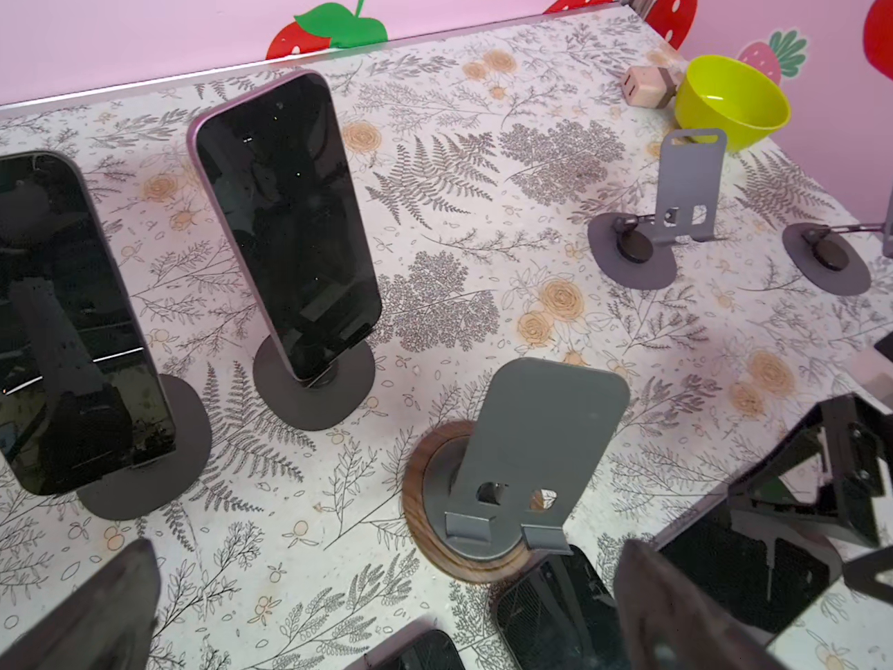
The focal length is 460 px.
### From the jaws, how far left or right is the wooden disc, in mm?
46 mm to the right

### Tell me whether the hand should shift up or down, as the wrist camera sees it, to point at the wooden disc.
down

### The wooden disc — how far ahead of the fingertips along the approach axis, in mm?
123 mm

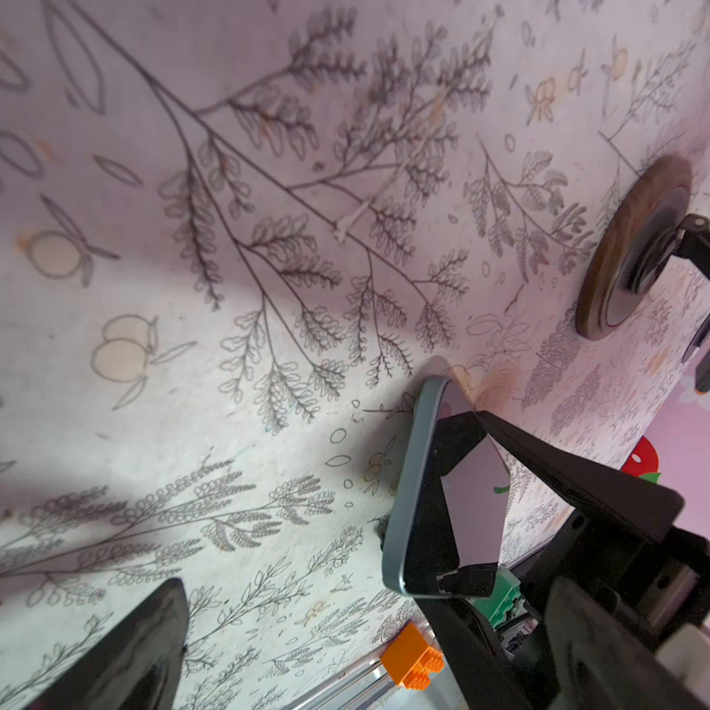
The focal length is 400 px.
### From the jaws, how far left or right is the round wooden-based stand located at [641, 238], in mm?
136 mm to the right

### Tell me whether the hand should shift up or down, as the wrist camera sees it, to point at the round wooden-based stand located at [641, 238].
up

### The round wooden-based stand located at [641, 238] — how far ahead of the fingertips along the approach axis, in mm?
139 mm

